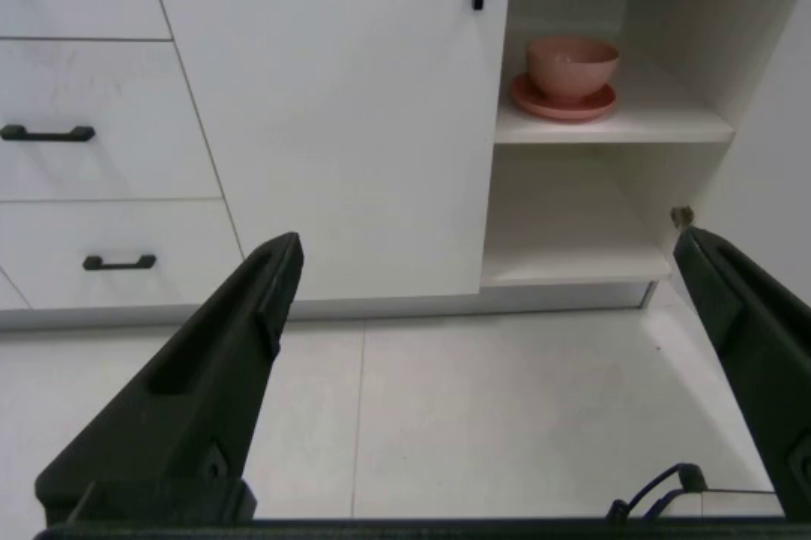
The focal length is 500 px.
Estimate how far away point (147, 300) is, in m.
0.81
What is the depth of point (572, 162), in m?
1.12
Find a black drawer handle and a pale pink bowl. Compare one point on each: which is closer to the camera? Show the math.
Black drawer handle: pixel (14, 132), depth ≈ 61.2 cm
Pale pink bowl: pixel (557, 72), depth ≈ 72.4 cm
Compare the depths: 61.2 < 72.4
Answer: black drawer handle
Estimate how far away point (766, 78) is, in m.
0.68
